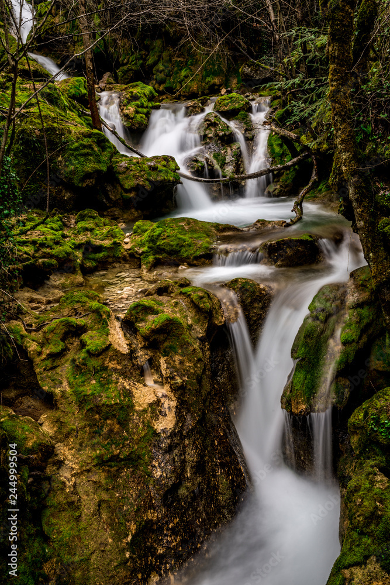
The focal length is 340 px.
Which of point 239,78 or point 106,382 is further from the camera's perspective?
point 239,78

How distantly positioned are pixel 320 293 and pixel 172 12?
6.66 m

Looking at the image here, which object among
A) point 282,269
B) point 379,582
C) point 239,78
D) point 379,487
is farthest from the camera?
point 239,78

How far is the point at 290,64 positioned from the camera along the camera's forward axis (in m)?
11.0

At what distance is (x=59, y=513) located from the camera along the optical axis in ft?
9.36

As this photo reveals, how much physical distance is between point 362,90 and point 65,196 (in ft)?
19.8

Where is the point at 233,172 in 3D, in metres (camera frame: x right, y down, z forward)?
(1.28, -3.96, 11.27)

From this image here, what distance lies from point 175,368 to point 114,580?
185 cm

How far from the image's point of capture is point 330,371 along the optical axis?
404 cm

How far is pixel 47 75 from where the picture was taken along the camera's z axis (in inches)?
365

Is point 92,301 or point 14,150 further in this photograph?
point 14,150

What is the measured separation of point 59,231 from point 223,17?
1414cm

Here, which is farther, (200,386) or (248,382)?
(248,382)

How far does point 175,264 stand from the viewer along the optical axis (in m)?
6.64

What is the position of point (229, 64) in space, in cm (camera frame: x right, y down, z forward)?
(162, -1072, 1603)

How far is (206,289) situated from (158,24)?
56.6 feet

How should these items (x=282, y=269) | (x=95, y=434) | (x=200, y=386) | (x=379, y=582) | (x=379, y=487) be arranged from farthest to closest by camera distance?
(x=282, y=269), (x=200, y=386), (x=95, y=434), (x=379, y=487), (x=379, y=582)

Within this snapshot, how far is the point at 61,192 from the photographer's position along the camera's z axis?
7562 mm

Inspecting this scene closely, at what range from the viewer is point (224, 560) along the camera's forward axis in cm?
332

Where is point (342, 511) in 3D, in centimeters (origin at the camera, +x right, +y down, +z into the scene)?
(138, 205, 319)

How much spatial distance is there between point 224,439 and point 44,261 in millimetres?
3829

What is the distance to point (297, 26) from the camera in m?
10.8

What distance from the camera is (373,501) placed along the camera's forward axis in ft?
8.57
